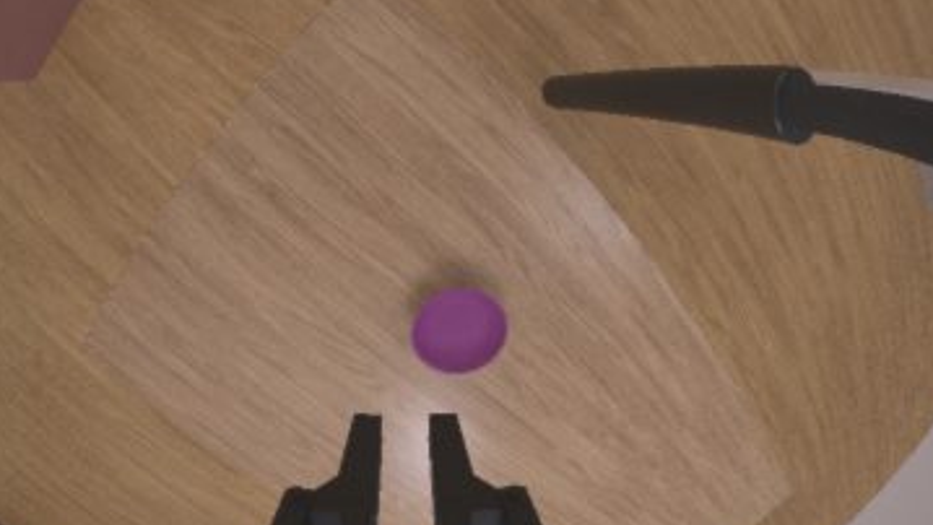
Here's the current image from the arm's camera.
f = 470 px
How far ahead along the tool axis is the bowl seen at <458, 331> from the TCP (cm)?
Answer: 29.3 cm
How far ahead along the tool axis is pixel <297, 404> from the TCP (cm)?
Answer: 29.4 cm
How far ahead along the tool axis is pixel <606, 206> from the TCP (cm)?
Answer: 29.8 cm
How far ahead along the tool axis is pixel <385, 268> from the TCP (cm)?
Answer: 29.4 cm
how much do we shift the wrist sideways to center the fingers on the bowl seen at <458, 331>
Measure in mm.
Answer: 55 mm to the right
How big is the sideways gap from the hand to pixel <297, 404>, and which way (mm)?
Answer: 116 mm to the left
